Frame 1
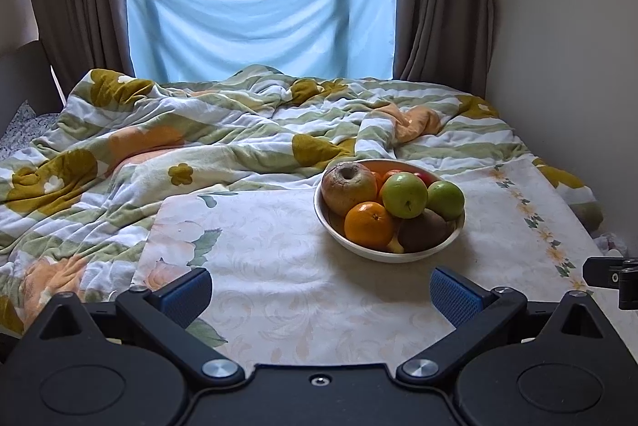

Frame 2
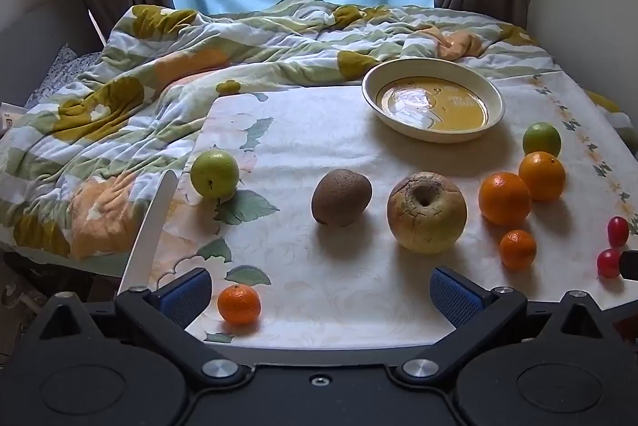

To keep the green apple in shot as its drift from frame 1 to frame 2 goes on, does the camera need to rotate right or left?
left
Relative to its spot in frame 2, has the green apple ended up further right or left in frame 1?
right
